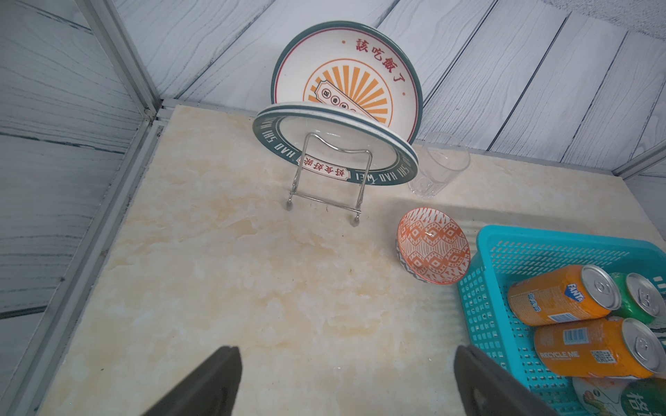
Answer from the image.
### Estimate how far the orange-patterned bowl at pixel <431, 244> sits to the left or right of the gripper tips. No need to be exact. Tell me briefly.
Should be 0.15 meters to the right.

### is the orange can at pixel <572, 293> more right than the gripper fingers
Write 1 for yes and 0 for no.
1

### 0.5 meters forward along the gripper axis — would that still leave it short of the orange-patterned bowl at pixel <431, 244>? Write 1 for yes and 0 for no.
0

### Distance, please: fingertips to the turquoise basket at pixel <517, 253>. No need to be exact. Tell me briefly.
0.37 meters.

### Is the orange can at pixel <572, 293> beyond where the jaws end up after a 0.073 meters advance along their pointing direction? Write 1 for yes and 0 for no.
1

